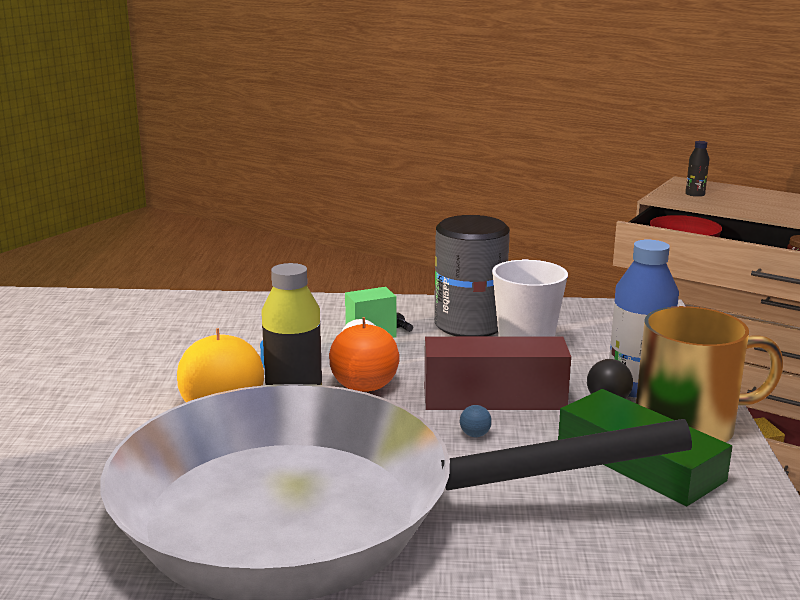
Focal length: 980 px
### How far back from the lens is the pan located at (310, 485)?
0.73 metres.

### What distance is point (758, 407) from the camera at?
Estimated at 2.44 metres.

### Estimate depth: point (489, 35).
I'd say 3.34 metres.

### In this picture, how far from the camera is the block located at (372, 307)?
The depth is 0.97 metres.

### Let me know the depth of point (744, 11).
It's about 2.88 metres away.

